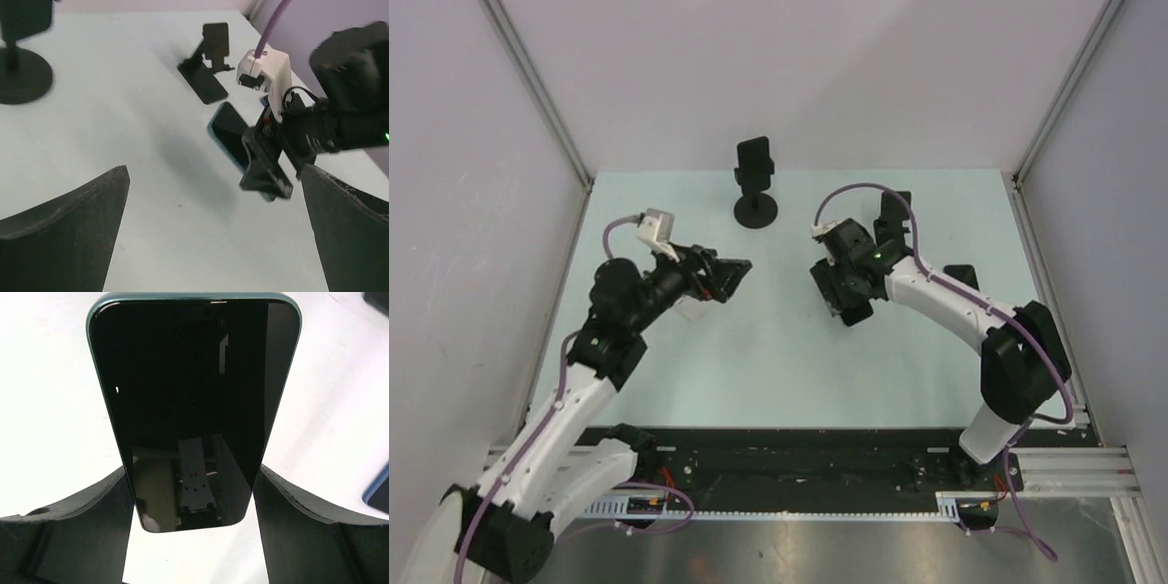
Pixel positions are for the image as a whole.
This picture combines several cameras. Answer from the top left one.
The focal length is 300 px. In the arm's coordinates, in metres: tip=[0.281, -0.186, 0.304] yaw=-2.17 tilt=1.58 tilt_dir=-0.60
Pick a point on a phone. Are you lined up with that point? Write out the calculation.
Phone: pixel (229, 127)
Where the gripper would land if lowered straight down: (119, 291)
Offset right in the image ≈ 0.100 m
Offset up in the image ≈ 0.201 m
Image right, in the arm's axes = (cos(yaw), sin(yaw)) = (cos(-2.17), sin(-2.17)) = (-0.564, -0.826)
Image up, in the arm's axes = (-sin(yaw), cos(yaw)) = (0.826, -0.564)
Move = offset right * image right + offset up * image up = 0.100 * (-0.564, -0.826) + 0.201 * (0.826, -0.564) = (0.110, -0.196) m
Goal = tip + move = (0.281, -0.186) + (0.110, -0.196) = (0.391, -0.382) m
Length of the move = sqrt(0.110^2 + (-0.196)^2) = 0.225 m
Lined up (within 0.02 m)? 0.225 >= 0.02, so no
